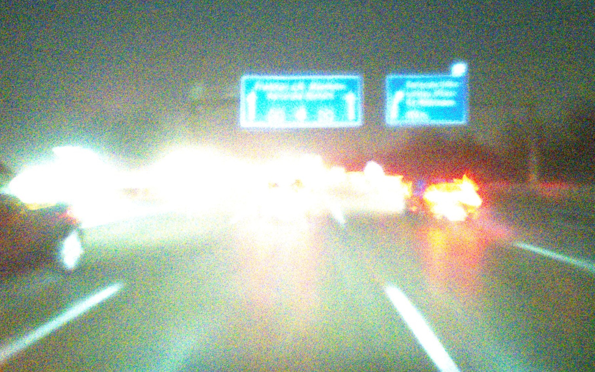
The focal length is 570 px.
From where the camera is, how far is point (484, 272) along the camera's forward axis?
9.19 m

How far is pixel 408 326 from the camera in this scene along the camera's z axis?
234 inches

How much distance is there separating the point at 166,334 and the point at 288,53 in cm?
3918

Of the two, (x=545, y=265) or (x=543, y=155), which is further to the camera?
(x=543, y=155)

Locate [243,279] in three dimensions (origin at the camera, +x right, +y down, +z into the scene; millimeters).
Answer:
(-811, 1334, 8681)

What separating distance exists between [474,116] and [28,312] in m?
40.7

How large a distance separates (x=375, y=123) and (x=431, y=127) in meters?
4.30

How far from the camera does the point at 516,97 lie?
43.7m

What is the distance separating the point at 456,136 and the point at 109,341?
134 feet

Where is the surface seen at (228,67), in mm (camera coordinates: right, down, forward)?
(-5245, -8546, 43340)

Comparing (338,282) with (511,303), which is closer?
(511,303)

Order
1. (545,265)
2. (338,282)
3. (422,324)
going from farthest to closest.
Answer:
(545,265)
(338,282)
(422,324)

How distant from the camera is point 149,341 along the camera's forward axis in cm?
559

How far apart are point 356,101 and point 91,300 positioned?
38.1m

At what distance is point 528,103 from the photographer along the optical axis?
43.4 m

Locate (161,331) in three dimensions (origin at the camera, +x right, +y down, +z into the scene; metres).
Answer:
(-1.34, 1.37, 5.73)

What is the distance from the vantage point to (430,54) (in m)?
43.1

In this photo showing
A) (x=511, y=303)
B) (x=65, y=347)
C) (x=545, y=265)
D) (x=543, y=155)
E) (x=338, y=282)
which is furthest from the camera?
(x=543, y=155)

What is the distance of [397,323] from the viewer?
6.08 m

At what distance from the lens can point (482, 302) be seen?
23.2 ft

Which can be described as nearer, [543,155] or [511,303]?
[511,303]

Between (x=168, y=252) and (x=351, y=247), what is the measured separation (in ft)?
12.5

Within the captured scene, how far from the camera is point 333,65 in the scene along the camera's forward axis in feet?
142
